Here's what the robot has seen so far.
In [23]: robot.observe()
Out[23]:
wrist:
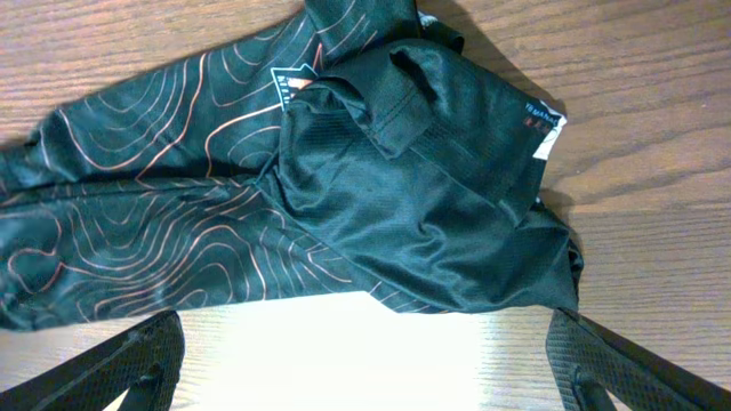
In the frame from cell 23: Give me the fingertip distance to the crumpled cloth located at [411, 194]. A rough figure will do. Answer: Roughly 0.13 metres
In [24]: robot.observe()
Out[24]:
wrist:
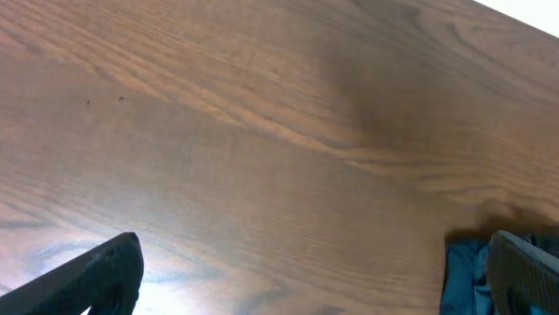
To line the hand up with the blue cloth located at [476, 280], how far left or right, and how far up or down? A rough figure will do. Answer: 0.21 metres right / 0.28 metres down
